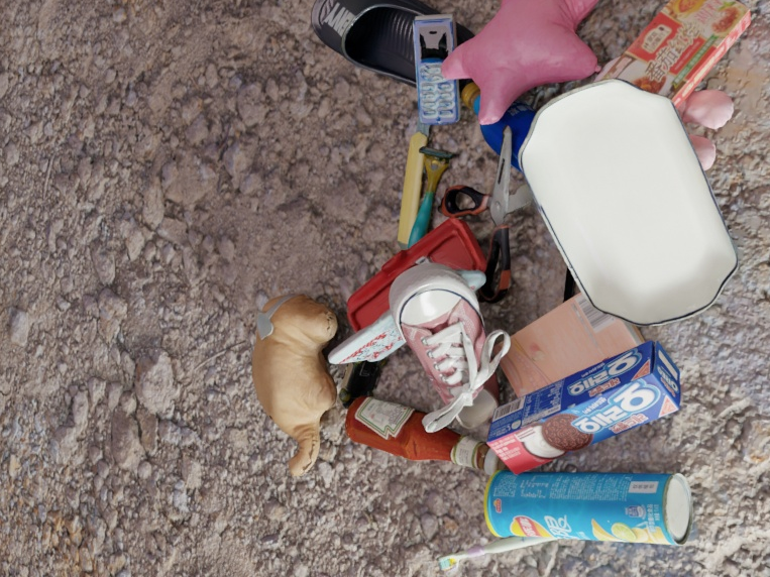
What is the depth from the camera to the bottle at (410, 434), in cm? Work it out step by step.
Opposite edges: (345, 414), (504, 466)
Actual size across the line of sight ~ 19.5 cm
Size in pixels = sqrt((504 - 345)**2 + (466 - 414)**2) = 167 px
Focal length ~ 930 px
Distance = focal length * actual size / size in pixels = 930 * 19.5 / 167 = 108.6 cm
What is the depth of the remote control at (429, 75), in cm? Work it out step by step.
Opposite edges: (432, 14), (439, 125)
Actual size across the line of sight ~ 12.8 cm
Size in pixels = sqrt((439 - 432)**2 + (125 - 14)**2) = 111 px
Distance = focal length * actual size / size in pixels = 930 * 12.8 / 111 = 107.2 cm
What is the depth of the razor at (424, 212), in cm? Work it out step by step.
Opposite edges: (441, 149), (406, 247)
Actual size across the line of sight ~ 12.4 cm
Size in pixels = sqrt((441 - 406)**2 + (247 - 149)**2) = 104 px
Distance = focal length * actual size / size in pixels = 930 * 12.4 / 104 = 110.9 cm
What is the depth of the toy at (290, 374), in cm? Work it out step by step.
Opposite edges: (296, 294), (292, 475)
Actual size across the line of sight ~ 23.2 cm
Size in pixels = sqrt((296 - 292)**2 + (475 - 294)**2) = 181 px
Distance = focal length * actual size / size in pixels = 930 * 23.2 / 181 = 119.2 cm
